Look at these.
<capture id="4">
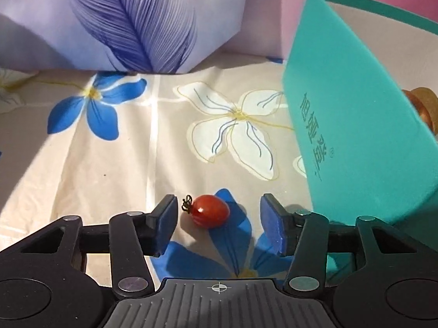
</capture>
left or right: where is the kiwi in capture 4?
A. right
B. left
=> A
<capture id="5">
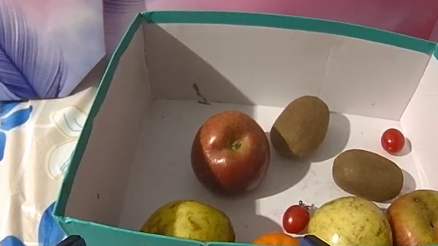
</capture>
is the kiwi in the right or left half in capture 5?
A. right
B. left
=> A
